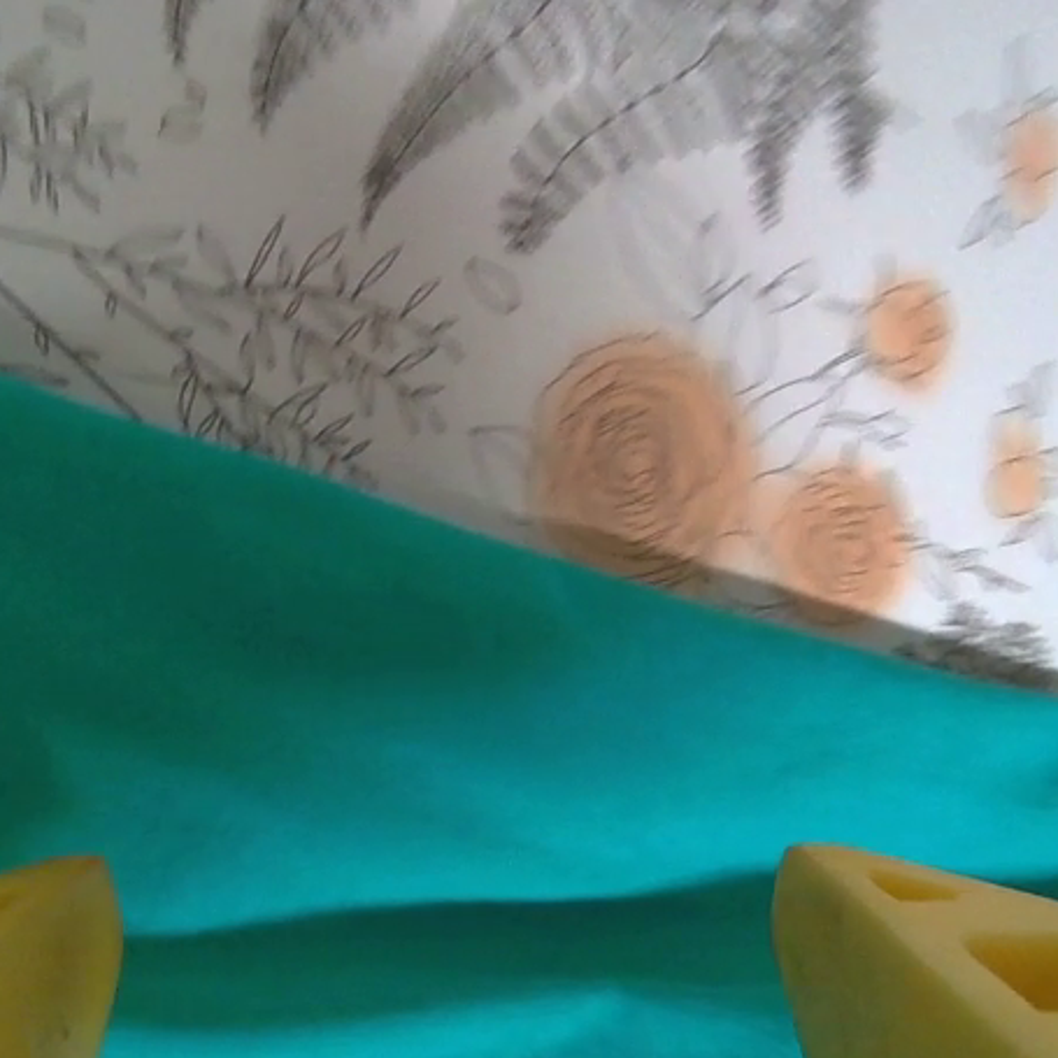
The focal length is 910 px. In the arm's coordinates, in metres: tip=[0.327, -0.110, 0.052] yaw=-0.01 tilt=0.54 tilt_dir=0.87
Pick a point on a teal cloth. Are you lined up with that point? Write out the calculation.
Teal cloth: at (445, 803)
Going straight down, the gripper lands at: (357, 799)
Gap right in the picture ≈ 0.013 m
Gap up in the picture ≈ -0.002 m
Picture right, in the arm's axes = (cos(yaw), sin(yaw)) = (cos(-0.01), sin(-0.01)) = (1.000, -0.010)
Picture up, in the arm's axes = (-sin(yaw), cos(yaw)) = (0.010, 1.000)
Move = gap right × picture right + gap up × picture up = 0.013 × (1.000, -0.010) + (-0.002) × (0.010, 1.000) = (0.013, -0.002) m
Target = tip + move = (0.327, -0.110) + (0.013, -0.002) = (0.340, -0.112) m
Distance to move = √(0.013² + (-0.002)²) = 0.013 m
Lined up (within 0.02 m)? 0.013 < 0.02, so yes
